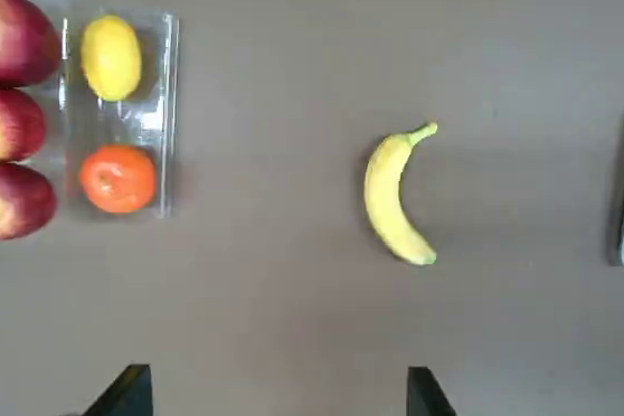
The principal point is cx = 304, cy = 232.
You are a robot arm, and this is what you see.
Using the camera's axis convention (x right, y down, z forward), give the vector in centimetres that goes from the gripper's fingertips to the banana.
13.6, -3.4, 37.8
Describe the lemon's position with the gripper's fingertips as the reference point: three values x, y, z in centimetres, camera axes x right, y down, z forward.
-18.0, -23.2, 26.0
